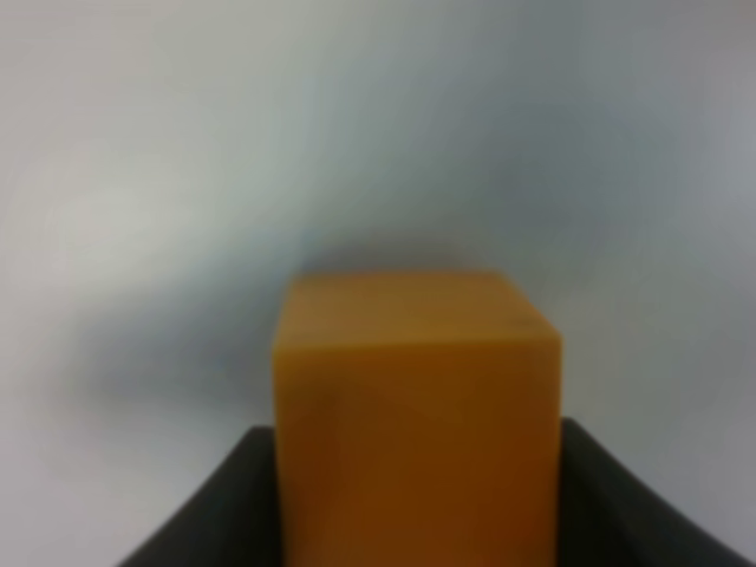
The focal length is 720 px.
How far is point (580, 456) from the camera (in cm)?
10.7
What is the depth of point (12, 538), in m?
0.143
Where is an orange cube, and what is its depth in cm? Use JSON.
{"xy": [418, 378], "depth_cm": 9.9}
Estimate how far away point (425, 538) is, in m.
0.103
